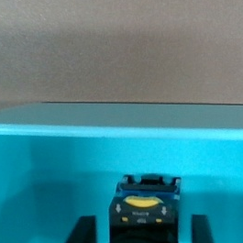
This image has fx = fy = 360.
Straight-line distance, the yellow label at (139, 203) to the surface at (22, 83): 4 inches.
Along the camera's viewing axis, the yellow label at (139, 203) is 6 inches out.
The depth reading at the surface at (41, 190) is 8 inches.
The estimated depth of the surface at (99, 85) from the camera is 7 inches.
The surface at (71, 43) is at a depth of 7 inches.
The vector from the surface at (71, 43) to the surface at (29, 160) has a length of 3 inches.
